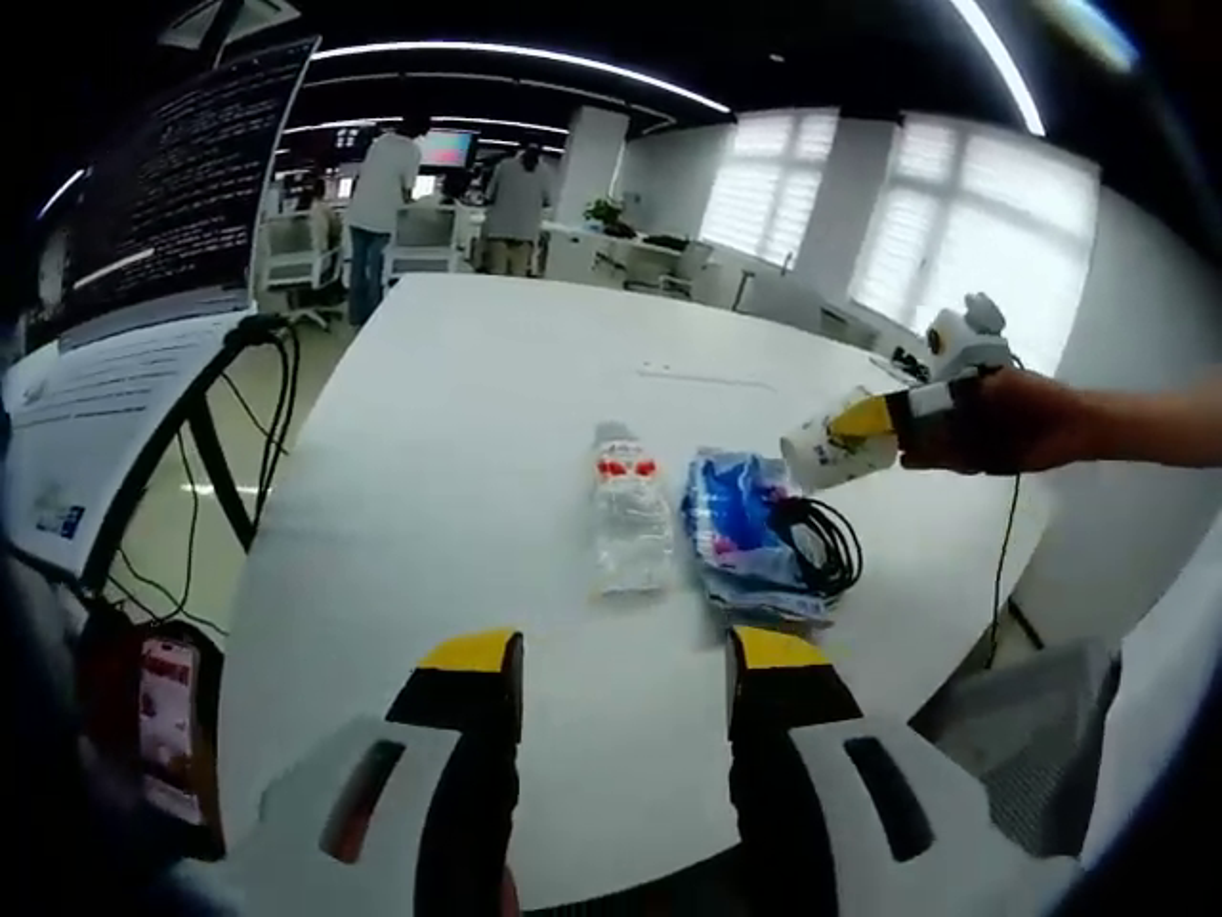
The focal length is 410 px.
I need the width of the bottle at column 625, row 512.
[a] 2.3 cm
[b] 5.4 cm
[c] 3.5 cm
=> [b]
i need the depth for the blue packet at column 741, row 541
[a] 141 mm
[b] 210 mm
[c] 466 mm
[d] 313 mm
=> [d]
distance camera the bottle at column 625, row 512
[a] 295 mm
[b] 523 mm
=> [a]
